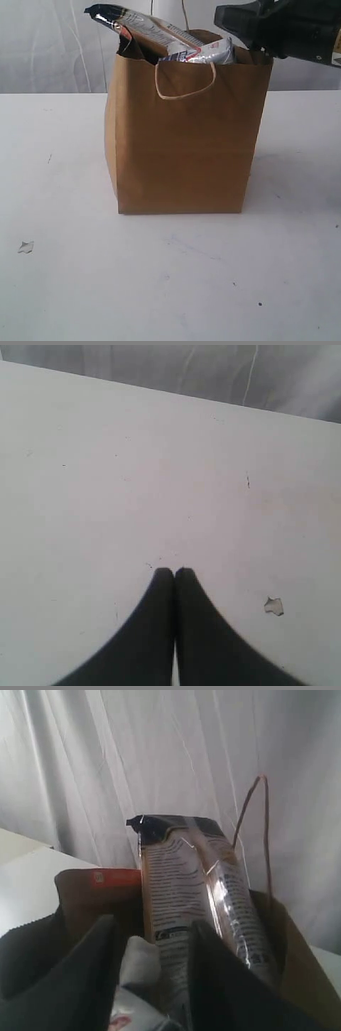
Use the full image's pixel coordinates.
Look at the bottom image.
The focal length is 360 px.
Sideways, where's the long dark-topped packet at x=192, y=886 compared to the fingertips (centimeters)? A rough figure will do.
Right 3 cm
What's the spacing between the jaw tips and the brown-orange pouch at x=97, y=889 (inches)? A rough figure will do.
Roughly 6 in
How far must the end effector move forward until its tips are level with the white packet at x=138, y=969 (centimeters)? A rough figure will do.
Roughly 5 cm
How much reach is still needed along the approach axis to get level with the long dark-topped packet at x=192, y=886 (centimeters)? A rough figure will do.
Roughly 14 cm
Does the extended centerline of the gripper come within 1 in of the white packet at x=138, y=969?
No
